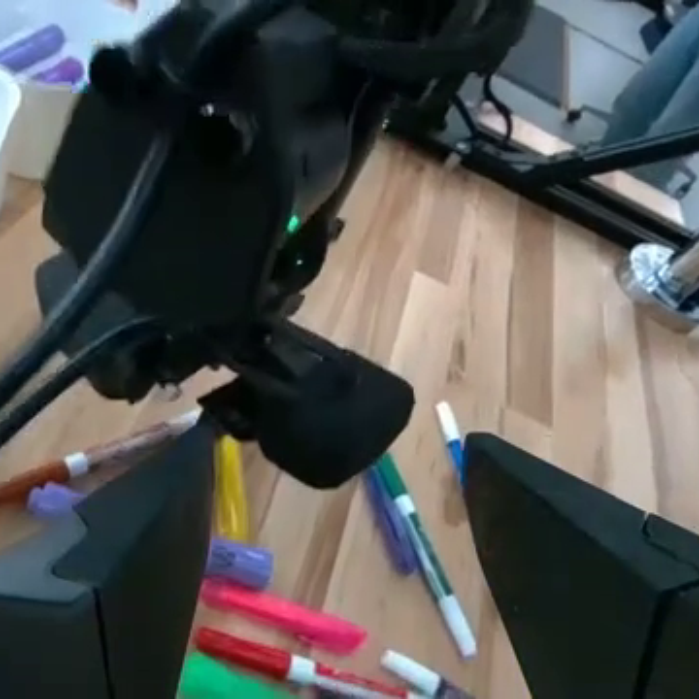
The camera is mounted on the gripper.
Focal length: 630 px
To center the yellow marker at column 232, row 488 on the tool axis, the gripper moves 4 centimetres to the left and 13 centimetres down.
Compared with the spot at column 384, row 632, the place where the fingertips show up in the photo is higher.
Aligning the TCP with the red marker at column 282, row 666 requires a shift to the left.
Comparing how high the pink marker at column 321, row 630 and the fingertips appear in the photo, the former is lower.
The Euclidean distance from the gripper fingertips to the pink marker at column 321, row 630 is 23 centimetres.
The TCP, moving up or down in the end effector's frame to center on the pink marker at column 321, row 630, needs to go 18 centimetres down.
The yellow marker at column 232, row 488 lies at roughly 34 centimetres from the camera.
